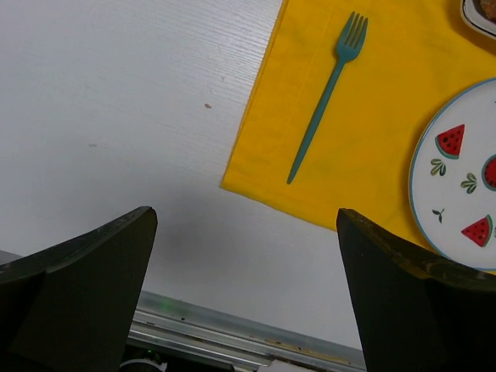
Query: From the jaws, how far left or right is the teal fork? Use cm. Digits only. Positive means right.
Result: 9.5
Query: Could you estimate how far the plate near (471, 179) is from the fingertips of the gripper? Use cm. Digits only.
Result: 31.0
Query: Estimate how much forward motion is left before the fingertips come level with the teal fork. Use cm. Digits only.
Result: 22.5
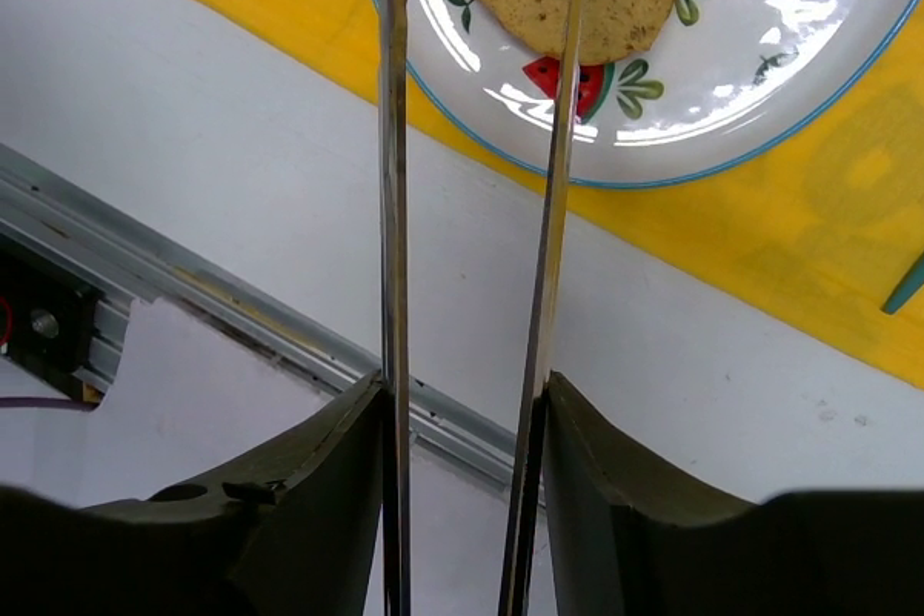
Query: From the jaws, how far left or right is the plate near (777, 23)? Use cm. Digits only. Count right as positive.
Result: 11.1
Query: Estimate how much forward motion is left before the fingertips come level with the plate. Use cm. Digits only.
Result: 14.3
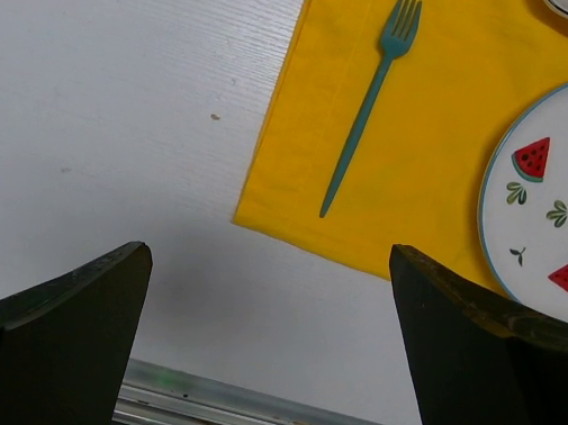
Query: From the jaws, how far left or right is the plate near (566, 211)? Use cm. Digits only. Use signs: + is right.
Result: 23.5
Query: Estimate how much forward motion is left before the fingertips come level with the plate near (566, 211). Use cm. Digits only.
Result: 14.2
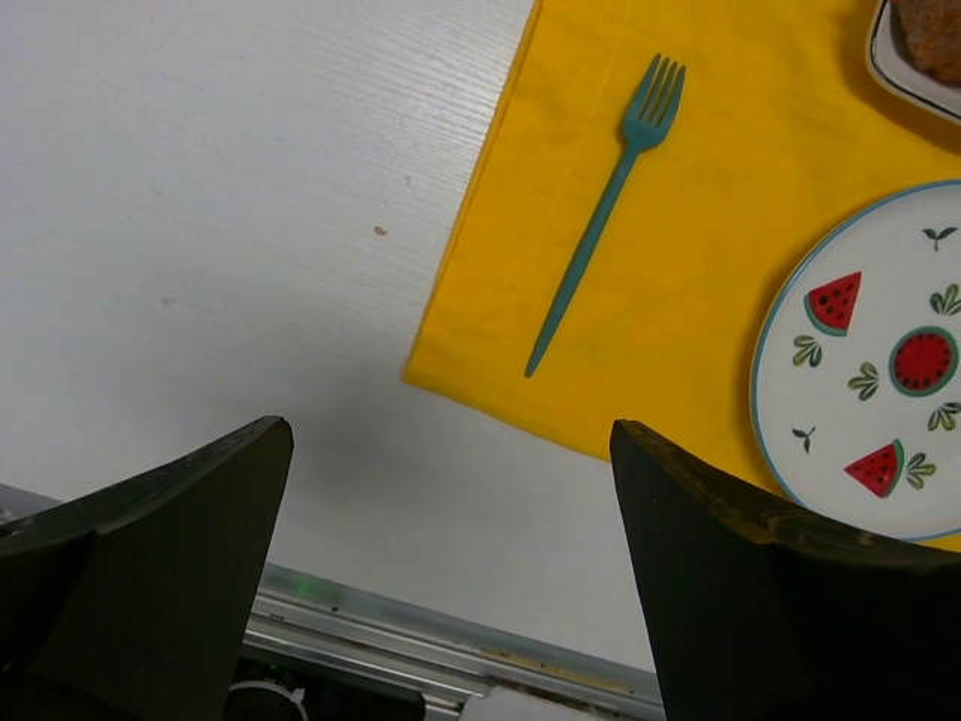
Query: From the jaws, how far left or right is the teal fork? Use cm. Digits only. Count right as positive.
Result: 9.6
Query: Estimate how much forward motion is left before the fingertips come level with the teal fork. Use cm. Digits only.
Result: 20.5
